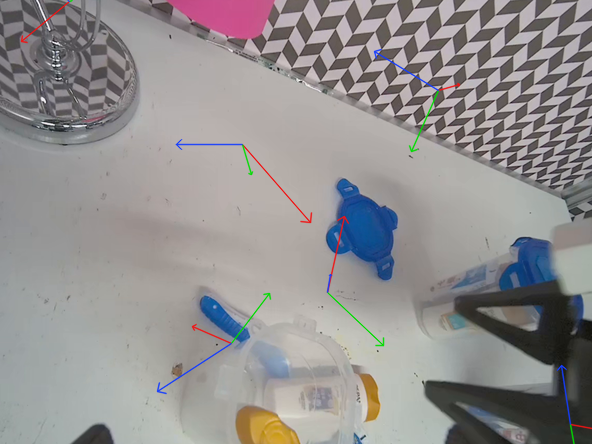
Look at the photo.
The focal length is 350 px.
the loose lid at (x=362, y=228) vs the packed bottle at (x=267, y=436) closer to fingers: the packed bottle
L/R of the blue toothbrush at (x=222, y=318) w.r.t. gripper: left
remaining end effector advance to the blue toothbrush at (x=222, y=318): 7.8 in
